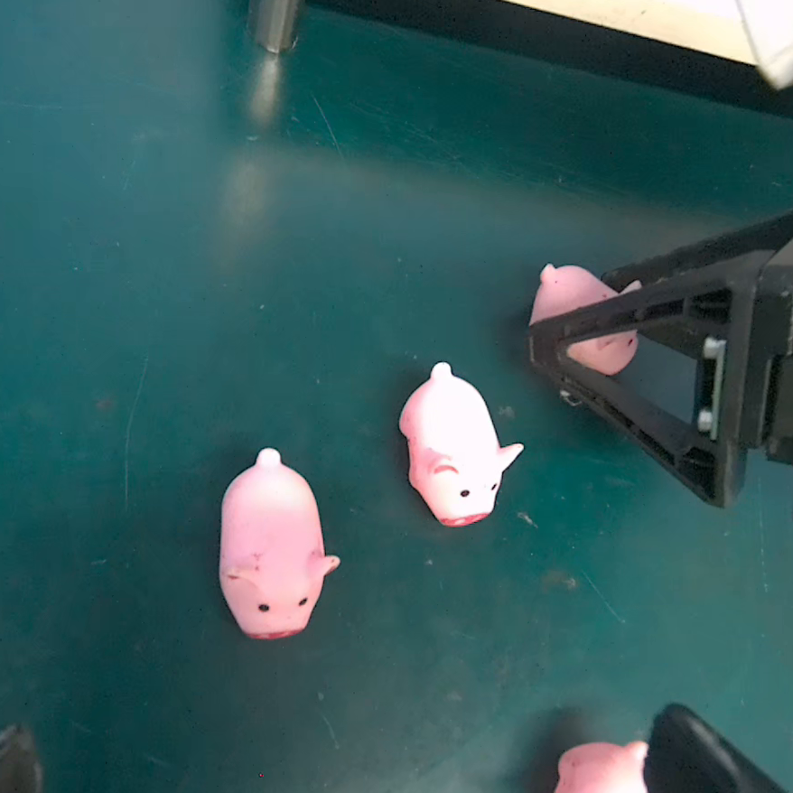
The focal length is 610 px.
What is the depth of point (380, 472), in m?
0.22
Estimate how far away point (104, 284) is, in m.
0.21
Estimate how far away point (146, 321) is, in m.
0.21
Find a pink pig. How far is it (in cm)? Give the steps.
Position in the image: (275, 561)
Opposite edges: (220, 566), (319, 525)
Apparent span = √((319 − 220)² + (566 − 525)²) = 107 px
True span ≈ 3.0 cm
Distance from the camera = focal length × true span ÷ apparent span = 610 × 3.0 ÷ 107 = 17.1 cm
